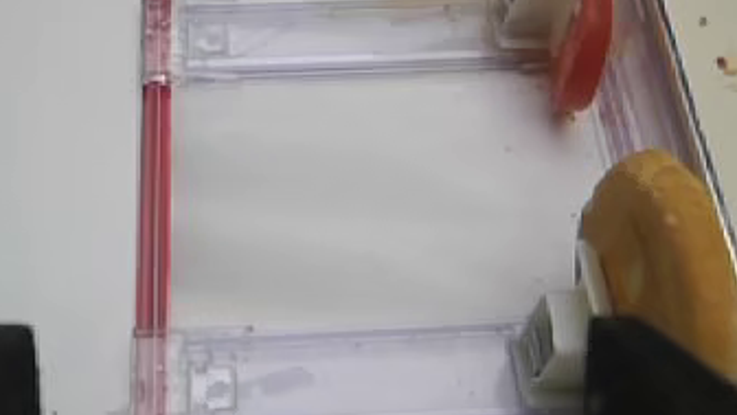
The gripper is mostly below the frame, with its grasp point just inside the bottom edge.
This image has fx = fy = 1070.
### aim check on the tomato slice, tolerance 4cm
no

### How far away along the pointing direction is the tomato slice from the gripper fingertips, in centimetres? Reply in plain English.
About 23.6cm.

